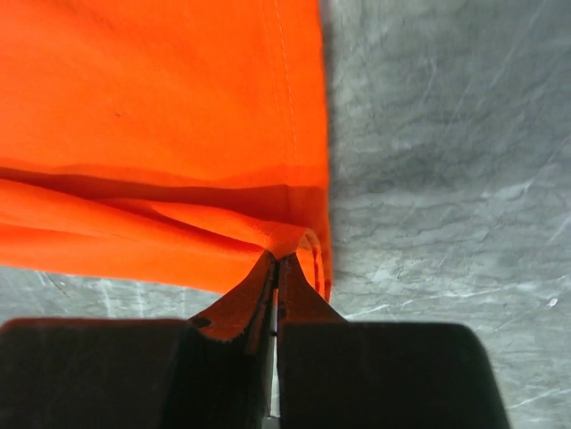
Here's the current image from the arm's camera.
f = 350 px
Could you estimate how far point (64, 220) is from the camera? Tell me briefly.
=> It's 7.5in away.
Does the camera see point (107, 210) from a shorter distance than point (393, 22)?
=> nope
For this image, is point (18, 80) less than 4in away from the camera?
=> nope
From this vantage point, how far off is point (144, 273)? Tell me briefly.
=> I'd estimate 9.0in.
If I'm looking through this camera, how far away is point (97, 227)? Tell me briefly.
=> 7.5in.
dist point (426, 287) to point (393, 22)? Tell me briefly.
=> Roughly 5.4in.
